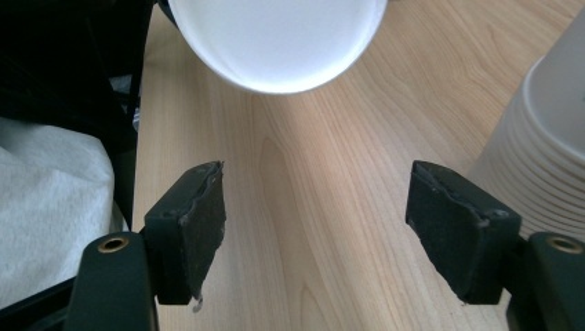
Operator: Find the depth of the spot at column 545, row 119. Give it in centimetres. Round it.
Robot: 11 cm
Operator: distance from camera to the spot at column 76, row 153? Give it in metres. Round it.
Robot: 0.29 m
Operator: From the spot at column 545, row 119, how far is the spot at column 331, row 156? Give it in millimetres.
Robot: 145 mm
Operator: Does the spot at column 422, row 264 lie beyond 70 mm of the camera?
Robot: yes
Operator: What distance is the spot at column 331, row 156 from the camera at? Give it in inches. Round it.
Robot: 9 in
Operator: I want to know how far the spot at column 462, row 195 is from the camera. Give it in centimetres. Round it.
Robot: 8 cm
